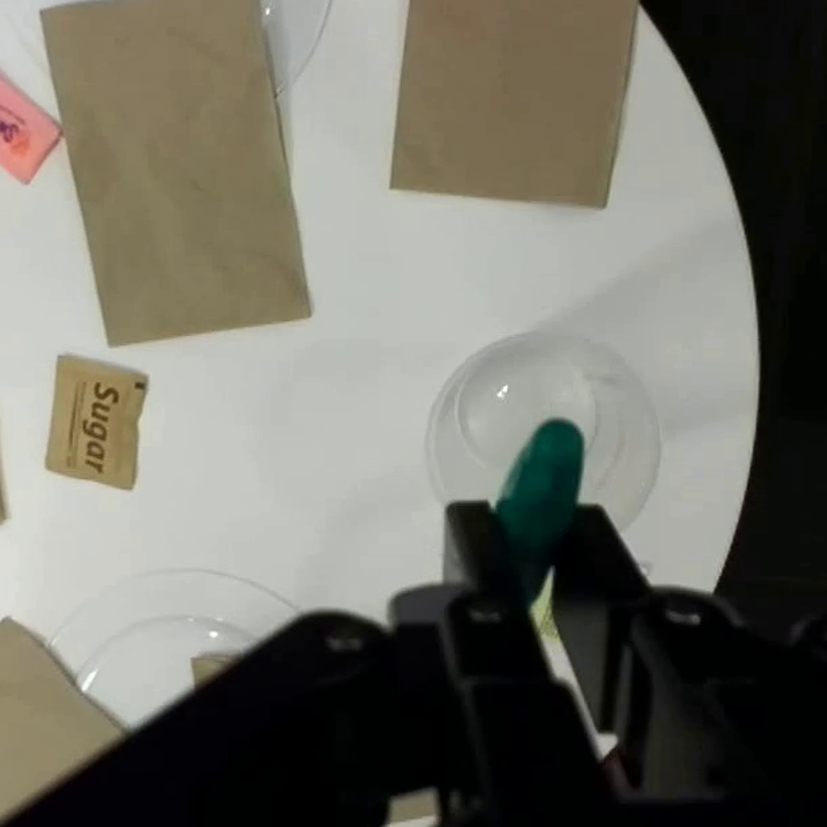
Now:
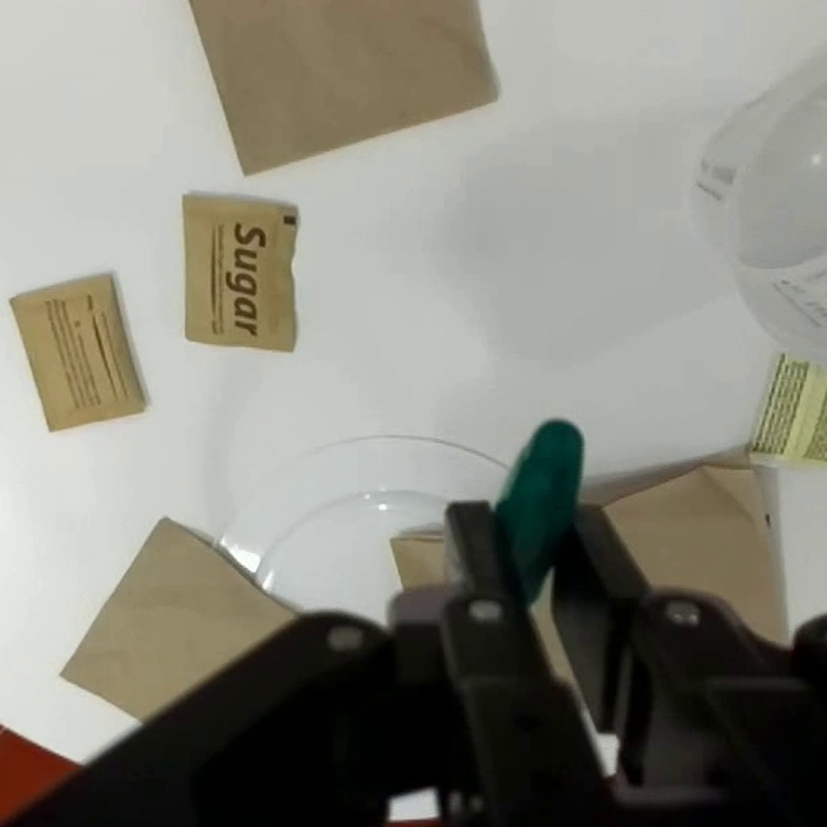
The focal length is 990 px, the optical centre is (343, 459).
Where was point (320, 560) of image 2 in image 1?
[132, 669]
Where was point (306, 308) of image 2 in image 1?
[145, 457]
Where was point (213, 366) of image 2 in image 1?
[64, 493]
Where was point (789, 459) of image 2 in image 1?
hidden
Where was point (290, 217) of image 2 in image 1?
[141, 384]
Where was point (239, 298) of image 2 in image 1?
[91, 442]
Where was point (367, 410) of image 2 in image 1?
[186, 546]
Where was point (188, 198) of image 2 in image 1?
[62, 358]
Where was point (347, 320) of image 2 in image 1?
[177, 470]
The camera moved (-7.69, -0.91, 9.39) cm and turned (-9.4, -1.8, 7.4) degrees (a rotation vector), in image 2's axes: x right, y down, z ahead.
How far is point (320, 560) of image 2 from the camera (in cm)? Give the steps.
In image 1: (132, 669)
Lens distortion: small
Without the rotation = (132, 669) rotated by (9.4, 1.8, -7.4) degrees = (186, 526)
Disparity in x = 186 - 320 = -134 px
Pixels from centre = 186 - 343 = -157 px
Depth = (focal length * move right - pixels from centre * move ahead) / disparity = (990 * (-7.69) - (-157) * 9.39) / (-134) = (-7613.1 - (-1474.23)) / (-134) = -6138.87 / (-134) = 45.8 cm
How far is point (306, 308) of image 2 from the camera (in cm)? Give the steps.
In image 1: (145, 457)
Lens distortion: small
Without the rotation = (145, 457) rotated by (9.4, 1.8, -7.4) degrees = (166, 318)
Disparity in x = 166 - 306 = -140 px
Pixels from centre = 166 - 343 = -177 px
Depth = (focal length * move right - pixels from centre * move ahead) / disparity = (990 * (-7.69) - (-177) * 9.39) / (-140) = (-7613.1 - (-1662.03)) / (-140) = -5951.07 / (-140) = 42.5 cm
